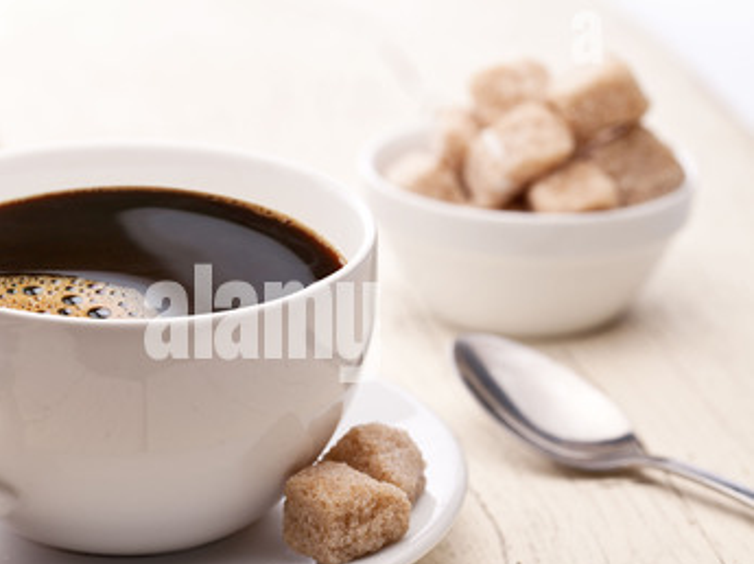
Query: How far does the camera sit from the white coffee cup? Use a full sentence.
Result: Relative to the camera, the white coffee cup sits at a depth of 425 millimetres.
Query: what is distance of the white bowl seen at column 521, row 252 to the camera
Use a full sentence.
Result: Seen from the camera, the white bowl seen at column 521, row 252 lies at a depth of 591 millimetres.
